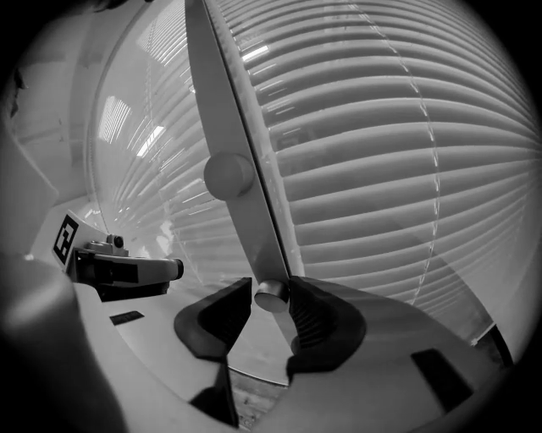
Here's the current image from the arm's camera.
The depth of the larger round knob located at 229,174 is 7.2 cm.
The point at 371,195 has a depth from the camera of 7.7 cm.
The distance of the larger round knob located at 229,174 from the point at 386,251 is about 13.5 cm.
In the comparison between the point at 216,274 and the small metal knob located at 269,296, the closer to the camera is the small metal knob located at 269,296.
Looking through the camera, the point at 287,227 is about 11.3 cm away.
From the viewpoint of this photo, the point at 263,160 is 9.5 cm away.
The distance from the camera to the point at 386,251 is 8.3 cm.
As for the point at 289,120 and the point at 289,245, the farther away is the point at 289,245.
